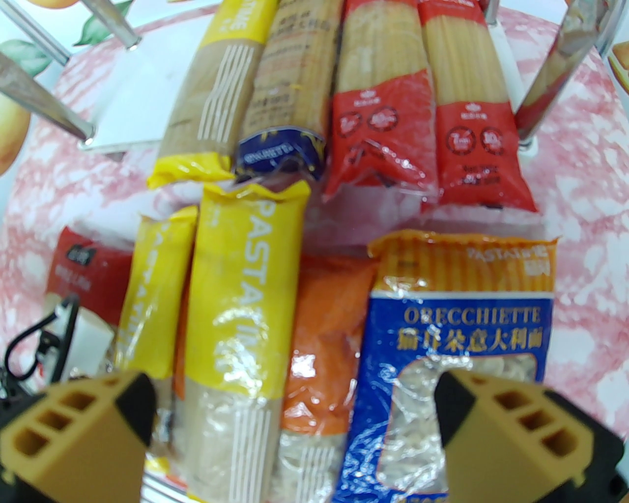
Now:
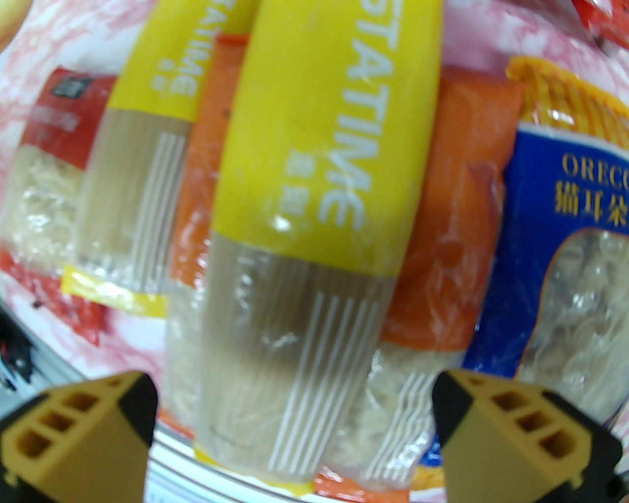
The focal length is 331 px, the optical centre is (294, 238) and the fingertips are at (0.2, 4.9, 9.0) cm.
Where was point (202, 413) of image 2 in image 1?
[190, 468]
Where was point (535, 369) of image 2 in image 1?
[398, 444]
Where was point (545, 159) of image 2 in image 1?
[390, 314]
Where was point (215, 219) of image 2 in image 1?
[186, 366]
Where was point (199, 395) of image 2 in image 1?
[187, 458]
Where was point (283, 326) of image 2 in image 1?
[223, 422]
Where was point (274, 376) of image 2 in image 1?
[223, 447]
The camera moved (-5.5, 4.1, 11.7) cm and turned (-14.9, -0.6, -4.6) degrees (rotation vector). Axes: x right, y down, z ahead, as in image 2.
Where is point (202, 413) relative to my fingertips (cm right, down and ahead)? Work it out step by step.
Match in image 1: (190, 468)
Lens distortion: too large to triangulate
Depth by eye ≈ 14.8 cm
Right of the camera ≈ -4.8 cm
Down from the camera ≈ 9.2 cm
From the fingertips = (right, down, depth) − fingertips = (-4.8, 9.2, 14.8) − (0.2, 4.9, 9.0) = (-5.0, 4.3, 5.8) cm
If I closed now, would that point be between the fingertips? no
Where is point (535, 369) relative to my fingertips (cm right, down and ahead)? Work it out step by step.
Match in image 1: (398, 444)
Lens distortion: too large to triangulate
Depth by eye ≈ 12.5 cm
Right of the camera ≈ 12.9 cm
Down from the camera ≈ 7.0 cm
From the fingertips = (right, down, depth) − fingertips = (12.9, 7.0, 12.5) − (0.2, 4.9, 9.0) = (12.7, 2.1, 3.5) cm
If I closed now, would that point be between the fingertips? no
